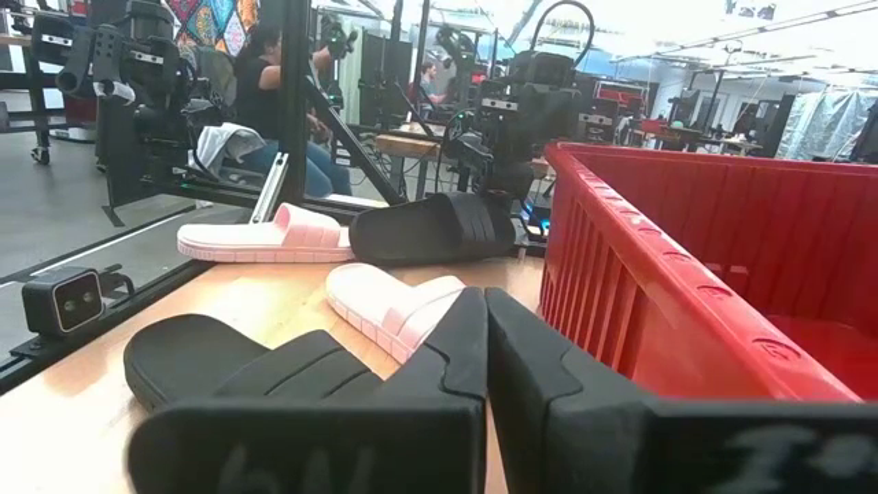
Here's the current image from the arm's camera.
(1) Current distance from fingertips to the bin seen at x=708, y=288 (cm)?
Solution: Roughly 7.6 centimetres
